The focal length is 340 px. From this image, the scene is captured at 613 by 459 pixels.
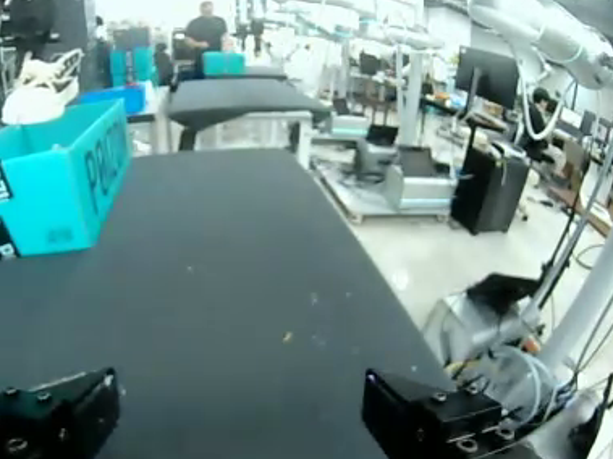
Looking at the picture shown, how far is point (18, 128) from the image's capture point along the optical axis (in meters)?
0.564

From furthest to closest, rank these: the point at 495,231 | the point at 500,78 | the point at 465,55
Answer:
the point at 495,231 → the point at 465,55 → the point at 500,78

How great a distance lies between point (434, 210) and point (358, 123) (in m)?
1.448

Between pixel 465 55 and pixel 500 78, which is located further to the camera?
pixel 465 55

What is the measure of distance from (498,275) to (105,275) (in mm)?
1031

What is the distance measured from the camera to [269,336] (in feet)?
1.116

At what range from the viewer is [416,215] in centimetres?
219.0

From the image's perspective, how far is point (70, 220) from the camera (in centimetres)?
39.2

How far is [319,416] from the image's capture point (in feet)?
0.877

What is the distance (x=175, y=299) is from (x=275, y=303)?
0.116 metres

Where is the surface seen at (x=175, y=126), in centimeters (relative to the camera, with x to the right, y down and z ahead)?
(-54.7, -45.5, 135.7)

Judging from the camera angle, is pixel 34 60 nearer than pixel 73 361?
No

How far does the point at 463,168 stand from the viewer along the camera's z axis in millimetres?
2105

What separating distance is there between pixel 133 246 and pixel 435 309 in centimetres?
99.6

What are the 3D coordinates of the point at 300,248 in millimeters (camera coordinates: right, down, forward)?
(-9, 26, 486)

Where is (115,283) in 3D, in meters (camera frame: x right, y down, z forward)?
(-0.236, 0.066, 0.375)

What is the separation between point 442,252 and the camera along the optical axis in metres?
1.896

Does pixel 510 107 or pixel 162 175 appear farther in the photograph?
pixel 510 107

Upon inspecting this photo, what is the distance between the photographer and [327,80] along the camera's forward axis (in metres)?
4.226

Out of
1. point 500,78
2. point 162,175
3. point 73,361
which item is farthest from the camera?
point 500,78

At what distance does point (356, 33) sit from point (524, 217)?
78.31 inches

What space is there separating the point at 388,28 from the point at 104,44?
1546mm

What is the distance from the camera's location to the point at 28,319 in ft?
0.969
